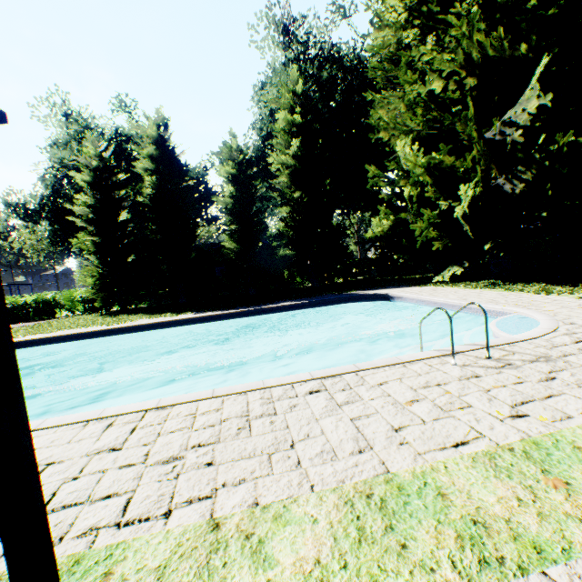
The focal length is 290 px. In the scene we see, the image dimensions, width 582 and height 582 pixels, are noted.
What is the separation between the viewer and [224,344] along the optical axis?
14.5 m

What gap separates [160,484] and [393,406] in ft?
9.12

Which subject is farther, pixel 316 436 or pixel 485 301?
pixel 485 301

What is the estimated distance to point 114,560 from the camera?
82.4 inches

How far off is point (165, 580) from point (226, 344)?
1290cm

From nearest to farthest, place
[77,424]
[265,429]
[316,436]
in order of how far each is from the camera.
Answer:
[316,436], [265,429], [77,424]

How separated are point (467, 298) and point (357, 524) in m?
10.8

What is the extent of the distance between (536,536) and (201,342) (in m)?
13.8

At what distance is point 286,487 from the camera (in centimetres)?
259

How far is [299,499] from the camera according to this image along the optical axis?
2.45 m

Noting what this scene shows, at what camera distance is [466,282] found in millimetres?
15172

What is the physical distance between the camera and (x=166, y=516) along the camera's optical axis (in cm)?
242

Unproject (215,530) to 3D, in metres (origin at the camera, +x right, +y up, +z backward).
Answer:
(-0.59, -1.85, -2.25)

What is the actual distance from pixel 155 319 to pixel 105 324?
9.05 ft

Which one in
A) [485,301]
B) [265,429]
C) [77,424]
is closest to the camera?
[265,429]

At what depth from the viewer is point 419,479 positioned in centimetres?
252

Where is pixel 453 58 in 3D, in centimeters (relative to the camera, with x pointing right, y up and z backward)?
(764, 1093, -1369)

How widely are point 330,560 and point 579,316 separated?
833 cm

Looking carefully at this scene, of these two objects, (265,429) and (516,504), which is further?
(265,429)

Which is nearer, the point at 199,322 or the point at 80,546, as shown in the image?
the point at 80,546

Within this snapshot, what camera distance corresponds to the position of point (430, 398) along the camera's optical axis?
387 cm

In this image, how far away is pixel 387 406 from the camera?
12.5 ft

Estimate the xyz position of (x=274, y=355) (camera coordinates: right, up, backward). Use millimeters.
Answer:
(-824, -3141, -14258)
